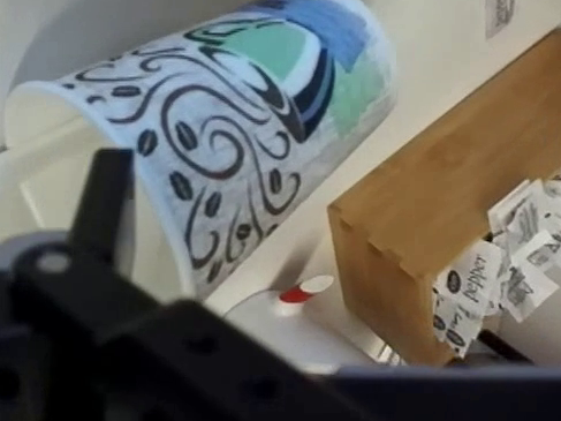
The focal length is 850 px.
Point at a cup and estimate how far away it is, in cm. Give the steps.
Location: (247, 98)
Endpoints: (175, 34), (253, 251)
Size in the image = sqrt((253 - 175)^2 + (251 - 34)^2) = 231 px
Physical size ≈ 6.8 cm
Distance from the camera = focal length * physical size / size in the image = 850 * 6.8 / 231 = 25.0 cm
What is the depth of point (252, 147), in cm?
23.5
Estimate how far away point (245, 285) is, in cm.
39.6
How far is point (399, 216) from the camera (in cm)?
39.3
